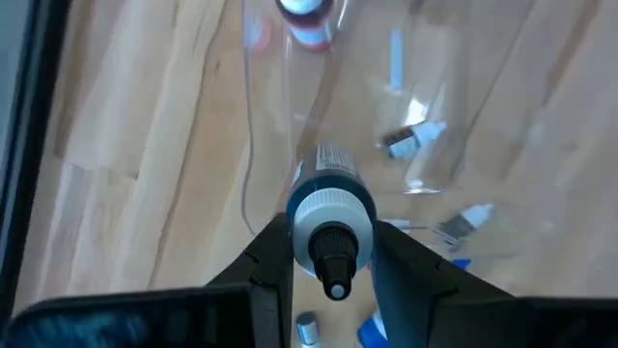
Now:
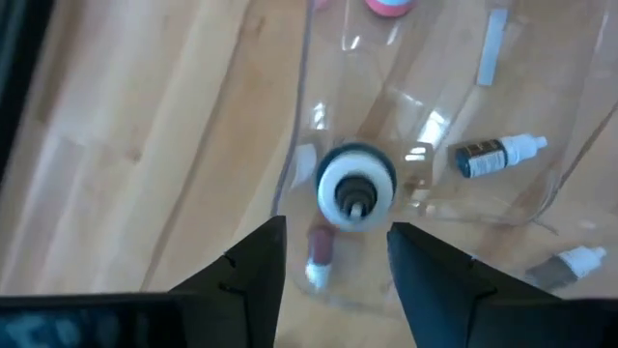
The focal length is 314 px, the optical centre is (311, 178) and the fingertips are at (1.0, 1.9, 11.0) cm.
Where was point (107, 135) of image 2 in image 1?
[110, 161]
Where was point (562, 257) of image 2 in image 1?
[463, 214]
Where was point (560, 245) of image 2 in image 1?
[465, 204]
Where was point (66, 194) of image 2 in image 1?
[83, 212]
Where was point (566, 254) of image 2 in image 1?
[466, 212]
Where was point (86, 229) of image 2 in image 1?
[102, 237]
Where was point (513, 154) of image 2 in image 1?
[422, 138]
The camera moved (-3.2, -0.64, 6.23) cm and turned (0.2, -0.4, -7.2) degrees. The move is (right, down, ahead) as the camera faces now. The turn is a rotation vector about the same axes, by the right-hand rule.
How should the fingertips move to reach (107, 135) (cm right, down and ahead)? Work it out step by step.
Match in image 1: (110, 161)
Lens distortion: small, but there's too little parallax to triangulate reliably
Depth by eye ≈ 23.0 cm
Right of the camera ≈ -15.1 cm
Down from the camera ≈ -3.1 cm
From the fingertips = (right, down, depth) − fingertips = (-15.1, -3.1, 23.0) − (1.0, 1.9, 11.0) = (-16.1, -5.0, 12.0) cm
Would closing now pinch that exact spot? no
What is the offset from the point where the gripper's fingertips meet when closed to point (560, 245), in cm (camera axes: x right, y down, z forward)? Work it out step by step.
Match in image 1: (465, 204)
Lens distortion: small
Without the rotation = (465, 204) rotated by (-0.2, 0.4, 7.2) degrees = (463, 225)
Shift in x = 463 − 560 = -97 px
Pixels from centre = 463 − 311 = 152 px
Depth = (focal length × move right − pixels from centre × move ahead) / shift = (314 × (-3.2) − 152 × 6.23) / (-97) = (-1004.8 − 946.96) / (-97) = -1951.76 / (-97) = 20.1 cm
Right of the camera ≈ 16.2 cm
Down from the camera ≈ 4.3 cm
From the fingertips = (right, down, depth) − fingertips = (16.2, 4.3, 20.1) − (1.0, 1.9, 11.0) = (15.2, 2.4, 9.1) cm
Would closing now pinch that exact spot? no
